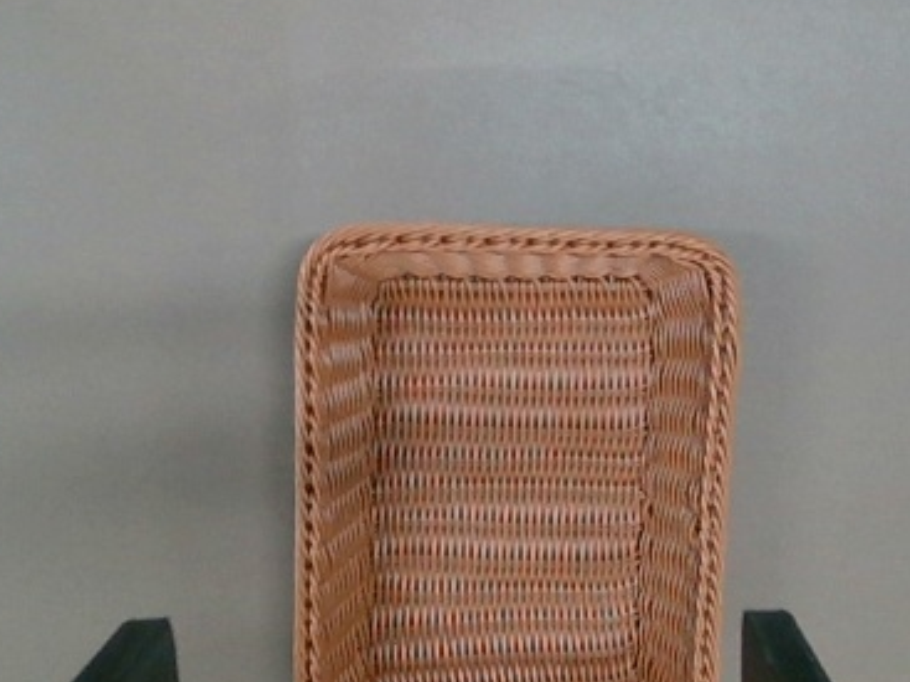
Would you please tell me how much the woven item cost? Sorry, the photo can't show that.
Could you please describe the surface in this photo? It is a plain, smooth-looking grey surface.
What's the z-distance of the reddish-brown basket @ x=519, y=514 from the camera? About 59.9 centimetres.
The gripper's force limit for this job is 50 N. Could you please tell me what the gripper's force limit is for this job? It is 50 N.
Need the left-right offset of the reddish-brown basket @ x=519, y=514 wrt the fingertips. 1.2 centimetres to the right.
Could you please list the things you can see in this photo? I can see a woven brown basket and two dark gripper fingertips at the bottom edge.
